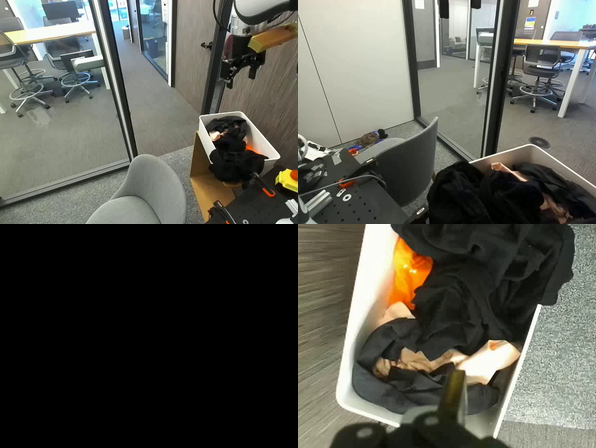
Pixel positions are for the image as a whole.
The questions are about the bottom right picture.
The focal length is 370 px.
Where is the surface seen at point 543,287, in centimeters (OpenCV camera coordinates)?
(14.4, -7.2, 54.4)

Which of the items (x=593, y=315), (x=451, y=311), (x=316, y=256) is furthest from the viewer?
(x=593, y=315)

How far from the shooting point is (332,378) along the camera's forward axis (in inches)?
39.59

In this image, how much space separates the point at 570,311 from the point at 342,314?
83.7cm

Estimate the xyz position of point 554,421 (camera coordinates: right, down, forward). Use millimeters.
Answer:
(454, 359, 1531)

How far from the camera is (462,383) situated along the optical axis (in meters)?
0.143

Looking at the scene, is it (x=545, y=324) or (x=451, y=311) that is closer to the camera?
(x=451, y=311)

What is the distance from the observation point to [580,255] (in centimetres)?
132.4

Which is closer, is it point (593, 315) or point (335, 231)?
point (335, 231)

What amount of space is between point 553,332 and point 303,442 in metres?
0.936

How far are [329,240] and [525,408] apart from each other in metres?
1.043

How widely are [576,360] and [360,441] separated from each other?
4.698 feet

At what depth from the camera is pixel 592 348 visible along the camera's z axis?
1401 mm

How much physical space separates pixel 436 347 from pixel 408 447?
557 millimetres

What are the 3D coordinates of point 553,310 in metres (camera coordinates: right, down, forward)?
(0.414, -0.097, 1.406)

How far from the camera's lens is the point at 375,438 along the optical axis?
0.355ft

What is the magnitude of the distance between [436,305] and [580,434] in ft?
3.673

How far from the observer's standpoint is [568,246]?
21.04 inches

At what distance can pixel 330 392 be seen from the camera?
1.008 m

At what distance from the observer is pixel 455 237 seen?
1.832 feet

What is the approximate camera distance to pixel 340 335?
1004mm

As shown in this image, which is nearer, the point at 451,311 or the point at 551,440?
the point at 451,311

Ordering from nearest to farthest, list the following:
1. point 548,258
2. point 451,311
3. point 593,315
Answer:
1. point 548,258
2. point 451,311
3. point 593,315
